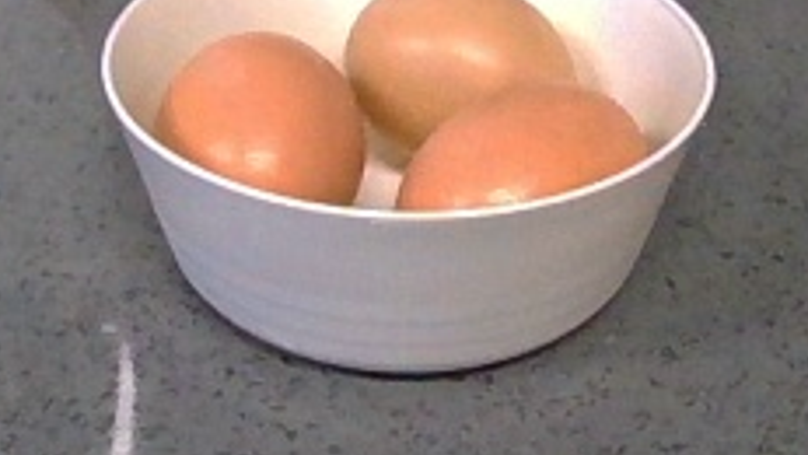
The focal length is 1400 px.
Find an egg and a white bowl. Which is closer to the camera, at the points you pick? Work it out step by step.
Egg: pixel (264, 113), depth ≈ 26.7 cm
White bowl: pixel (372, 288), depth ≈ 23.8 cm
Comparison: 23.8 < 26.7
Closer to the camera: white bowl
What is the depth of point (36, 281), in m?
0.285
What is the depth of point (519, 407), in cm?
25.6
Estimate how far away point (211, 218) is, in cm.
24.1
